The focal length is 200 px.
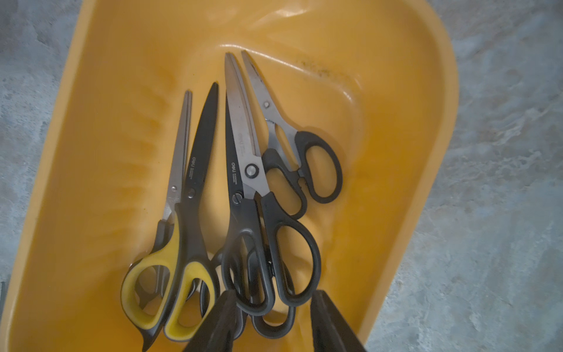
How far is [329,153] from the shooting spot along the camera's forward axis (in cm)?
14.6

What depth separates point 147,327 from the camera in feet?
0.458

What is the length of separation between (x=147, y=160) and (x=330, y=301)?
0.152 metres

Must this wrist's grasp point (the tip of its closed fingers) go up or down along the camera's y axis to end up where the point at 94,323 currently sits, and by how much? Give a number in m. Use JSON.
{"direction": "down", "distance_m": 0.036}

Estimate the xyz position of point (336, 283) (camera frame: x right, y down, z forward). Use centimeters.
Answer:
(4.1, 5.8, 12.8)

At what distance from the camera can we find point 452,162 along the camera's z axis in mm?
150

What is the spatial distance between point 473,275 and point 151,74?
0.274 meters

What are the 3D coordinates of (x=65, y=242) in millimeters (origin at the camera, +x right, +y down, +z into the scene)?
(-121, 30, 115)

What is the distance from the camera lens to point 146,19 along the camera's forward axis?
111 mm

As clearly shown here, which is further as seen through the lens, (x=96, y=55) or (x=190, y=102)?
(x=190, y=102)

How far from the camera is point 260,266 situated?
134mm

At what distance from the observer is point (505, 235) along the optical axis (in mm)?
152

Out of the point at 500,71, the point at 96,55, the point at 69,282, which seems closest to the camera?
the point at 96,55

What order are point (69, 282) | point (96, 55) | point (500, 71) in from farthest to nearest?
point (500, 71), point (69, 282), point (96, 55)

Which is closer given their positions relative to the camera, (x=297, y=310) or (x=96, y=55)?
(x=96, y=55)

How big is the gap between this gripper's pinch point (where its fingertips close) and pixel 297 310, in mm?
71

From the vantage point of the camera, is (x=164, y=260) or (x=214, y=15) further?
(x=164, y=260)

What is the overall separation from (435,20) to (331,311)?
114 millimetres

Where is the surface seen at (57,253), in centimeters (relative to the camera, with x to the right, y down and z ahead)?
(-12.3, 3.5, 11.3)

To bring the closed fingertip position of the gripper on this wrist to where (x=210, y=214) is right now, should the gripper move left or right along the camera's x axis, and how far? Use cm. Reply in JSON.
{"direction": "left", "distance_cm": 5.0}

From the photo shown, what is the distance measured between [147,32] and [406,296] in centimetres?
24.9

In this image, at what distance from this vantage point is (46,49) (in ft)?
0.527

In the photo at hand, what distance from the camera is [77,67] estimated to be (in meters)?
0.091

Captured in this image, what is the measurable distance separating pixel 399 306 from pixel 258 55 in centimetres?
21.2

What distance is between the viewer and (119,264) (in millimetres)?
153

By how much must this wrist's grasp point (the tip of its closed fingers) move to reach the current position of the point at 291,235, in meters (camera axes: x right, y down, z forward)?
(0.014, -0.015, 0.061)

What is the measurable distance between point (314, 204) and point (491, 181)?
0.135 metres
